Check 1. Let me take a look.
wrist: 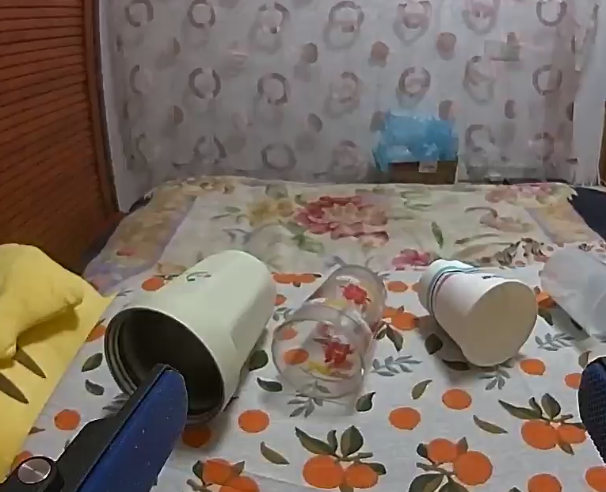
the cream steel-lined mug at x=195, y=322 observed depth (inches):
11.3
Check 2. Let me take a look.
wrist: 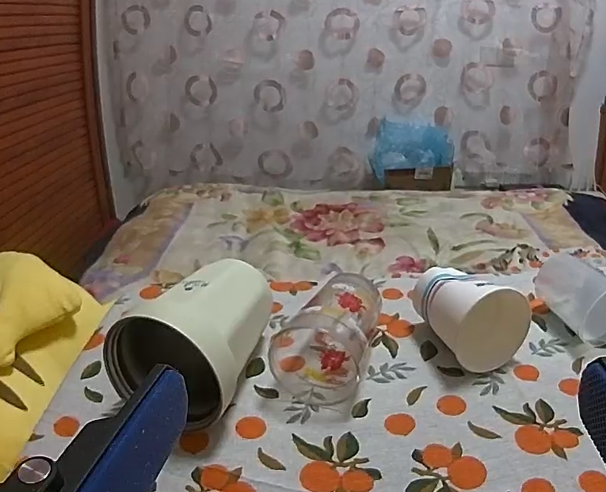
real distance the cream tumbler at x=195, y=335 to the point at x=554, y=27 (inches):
90.2
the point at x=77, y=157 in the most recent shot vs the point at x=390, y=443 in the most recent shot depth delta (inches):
36.0
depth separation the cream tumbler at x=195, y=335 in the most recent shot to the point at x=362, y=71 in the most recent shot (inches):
71.8
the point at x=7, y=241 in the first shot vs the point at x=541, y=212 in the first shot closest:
point at x=7, y=241 in the first shot
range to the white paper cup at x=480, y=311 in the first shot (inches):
12.8
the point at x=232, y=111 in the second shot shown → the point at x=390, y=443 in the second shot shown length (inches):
82.6
